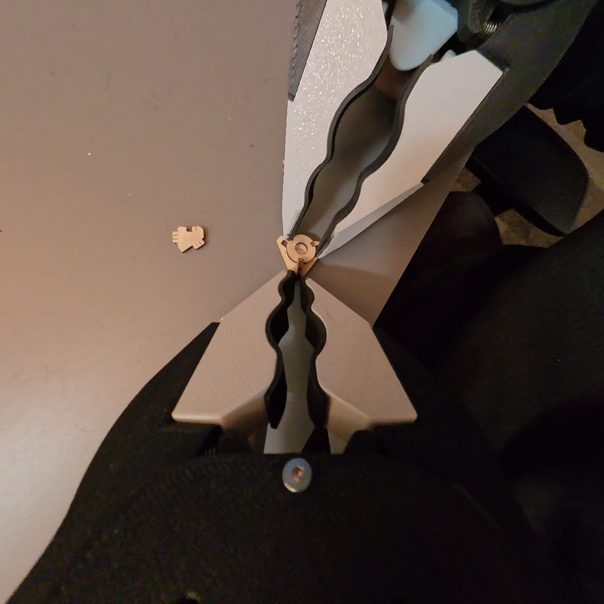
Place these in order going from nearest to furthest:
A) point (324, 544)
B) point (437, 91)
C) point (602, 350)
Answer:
point (324, 544)
point (437, 91)
point (602, 350)

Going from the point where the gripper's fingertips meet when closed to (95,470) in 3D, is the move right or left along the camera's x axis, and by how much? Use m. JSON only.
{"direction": "left", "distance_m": 0.045}

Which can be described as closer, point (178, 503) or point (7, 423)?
point (178, 503)

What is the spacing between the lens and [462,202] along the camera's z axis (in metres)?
0.290

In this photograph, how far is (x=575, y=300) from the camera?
12.9cm

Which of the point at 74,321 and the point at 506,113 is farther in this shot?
the point at 74,321

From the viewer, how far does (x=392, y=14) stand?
100 mm

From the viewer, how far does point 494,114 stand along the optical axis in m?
0.096

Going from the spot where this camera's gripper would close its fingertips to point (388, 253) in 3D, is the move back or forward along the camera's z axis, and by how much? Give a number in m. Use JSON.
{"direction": "forward", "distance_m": 0.020}

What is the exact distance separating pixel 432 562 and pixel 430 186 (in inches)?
7.97

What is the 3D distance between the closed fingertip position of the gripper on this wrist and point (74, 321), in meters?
0.122

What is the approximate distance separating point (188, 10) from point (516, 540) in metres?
0.264

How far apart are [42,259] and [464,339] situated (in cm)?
23.4

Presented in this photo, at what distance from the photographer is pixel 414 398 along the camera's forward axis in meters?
0.069

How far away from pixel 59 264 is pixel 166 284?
0.052 m

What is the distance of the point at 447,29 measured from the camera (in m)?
0.098

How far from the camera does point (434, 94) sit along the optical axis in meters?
0.095

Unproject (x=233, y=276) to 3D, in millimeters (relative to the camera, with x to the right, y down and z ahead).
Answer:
(-41, -15, 150)

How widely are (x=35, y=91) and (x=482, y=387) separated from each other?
282 mm

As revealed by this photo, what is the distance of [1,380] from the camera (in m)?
0.123

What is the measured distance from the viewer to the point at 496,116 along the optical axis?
97 millimetres

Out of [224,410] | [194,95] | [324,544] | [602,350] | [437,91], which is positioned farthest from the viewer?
[194,95]

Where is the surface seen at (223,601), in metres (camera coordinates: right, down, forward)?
(-0.011, 0.043, 0.036)

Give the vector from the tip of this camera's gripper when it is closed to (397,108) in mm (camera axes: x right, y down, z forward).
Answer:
(41, -67, -45)

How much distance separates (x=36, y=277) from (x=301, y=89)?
0.155 meters

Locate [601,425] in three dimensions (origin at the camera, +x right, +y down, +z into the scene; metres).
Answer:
(0.127, 0.052, 0.107)

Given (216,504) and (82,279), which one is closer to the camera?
(216,504)
